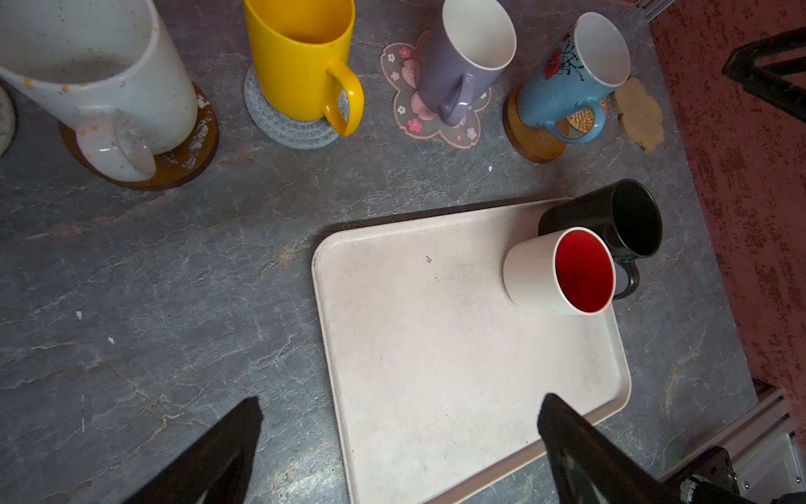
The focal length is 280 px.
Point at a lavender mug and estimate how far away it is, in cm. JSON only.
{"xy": [471, 43], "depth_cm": 33.8}
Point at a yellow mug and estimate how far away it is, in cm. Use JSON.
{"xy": [295, 69], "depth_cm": 22.2}
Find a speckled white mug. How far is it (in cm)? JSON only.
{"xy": [88, 56], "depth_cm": 21.8}
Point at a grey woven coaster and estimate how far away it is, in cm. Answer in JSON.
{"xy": [289, 132], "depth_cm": 29.0}
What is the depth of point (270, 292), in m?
0.27
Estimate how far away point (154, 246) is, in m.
0.24
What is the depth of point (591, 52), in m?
0.34
